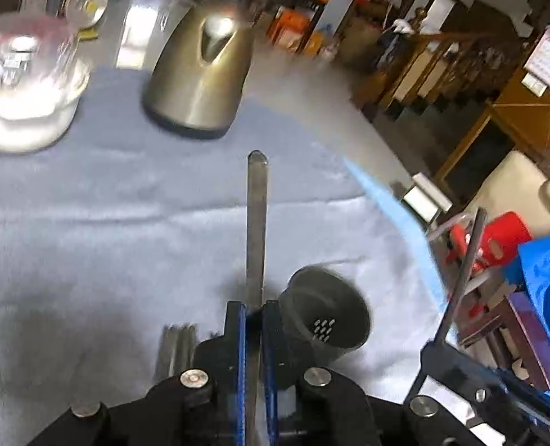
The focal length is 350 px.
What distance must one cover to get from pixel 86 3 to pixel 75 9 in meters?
0.101

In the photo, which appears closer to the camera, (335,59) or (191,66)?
(191,66)

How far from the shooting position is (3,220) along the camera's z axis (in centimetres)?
28.1

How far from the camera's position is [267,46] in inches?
138.60

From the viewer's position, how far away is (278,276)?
412 millimetres

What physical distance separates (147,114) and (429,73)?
126.40 inches

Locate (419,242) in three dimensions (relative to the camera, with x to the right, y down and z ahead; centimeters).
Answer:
(26.8, 3.7, 59.9)

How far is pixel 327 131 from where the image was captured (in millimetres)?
2431

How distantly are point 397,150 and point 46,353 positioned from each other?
9.439 ft

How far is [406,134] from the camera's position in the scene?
2.796 metres

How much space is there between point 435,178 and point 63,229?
94.32 inches

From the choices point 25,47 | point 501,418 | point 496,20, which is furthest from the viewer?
point 496,20

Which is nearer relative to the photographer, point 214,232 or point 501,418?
point 501,418

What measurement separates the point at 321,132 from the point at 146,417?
2.427 m

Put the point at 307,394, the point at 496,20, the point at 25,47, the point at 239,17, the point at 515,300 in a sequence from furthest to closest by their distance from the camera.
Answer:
1. the point at 496,20
2. the point at 515,300
3. the point at 239,17
4. the point at 25,47
5. the point at 307,394

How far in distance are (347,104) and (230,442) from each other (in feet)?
11.195

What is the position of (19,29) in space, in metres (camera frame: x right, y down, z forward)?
(-0.286, -0.224, 0.267)

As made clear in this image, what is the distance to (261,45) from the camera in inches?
135.66

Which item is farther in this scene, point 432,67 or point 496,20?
point 496,20

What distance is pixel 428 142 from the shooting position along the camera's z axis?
8.779 ft

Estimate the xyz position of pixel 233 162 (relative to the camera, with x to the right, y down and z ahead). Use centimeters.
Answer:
(-6.5, -9.4, 53.2)

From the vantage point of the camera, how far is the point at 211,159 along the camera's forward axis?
515mm

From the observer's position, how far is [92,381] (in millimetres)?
233
